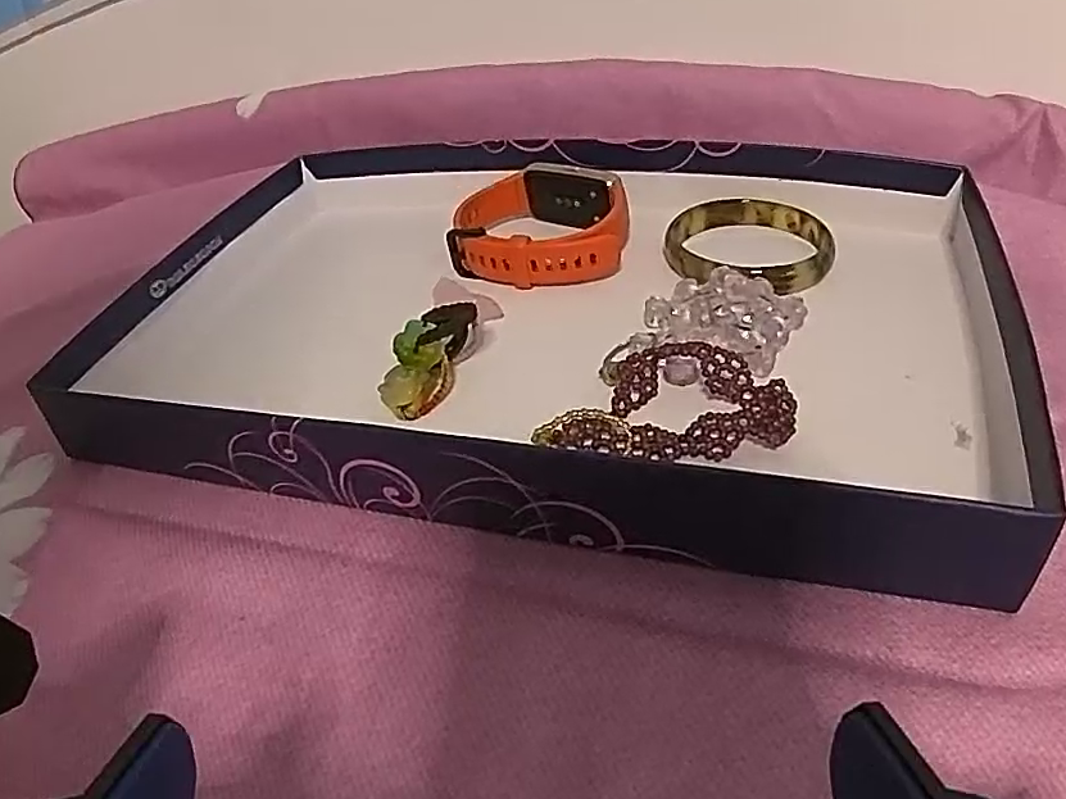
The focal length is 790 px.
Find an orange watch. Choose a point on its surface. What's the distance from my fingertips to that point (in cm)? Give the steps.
Where the fingertips would meet: pixel (516, 718), depth ≈ 12.9 cm
Orange watch: pixel (557, 195), depth ≈ 29.3 cm
Forward = object depth - fingertip depth = 29.3 - 12.9 = 16.4 cm
Right of the fingertips ≈ 1.8 cm
Down from the fingertips ≈ -15.7 cm
Total distance = sqrt(forward^2 + right^2 + down^2) = sqrt(16.4^2 + 1.8^2 + (-15.7)^2) = 22.8 cm
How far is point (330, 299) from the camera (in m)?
0.285
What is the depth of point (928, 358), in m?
0.212
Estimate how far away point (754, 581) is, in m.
0.168
